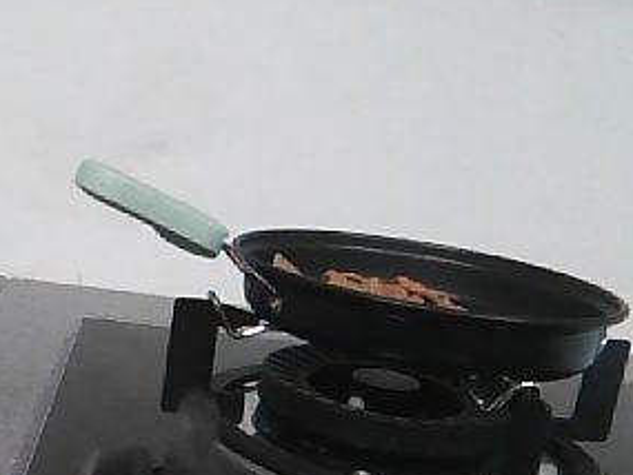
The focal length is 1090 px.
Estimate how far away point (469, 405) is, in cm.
42.7
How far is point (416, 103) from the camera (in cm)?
72.5
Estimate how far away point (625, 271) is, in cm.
74.9
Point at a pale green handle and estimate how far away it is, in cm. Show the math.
Pixel: (149, 205)
Opposite edges: (75, 172), (226, 247)
Size in pixels = sqrt((226 - 75)^2 + (247 - 172)^2) = 169 px
Real size: about 6.6 cm
Depth = focal length * real size / size in pixels = 1090 * 6.6 / 169 = 42.6 cm
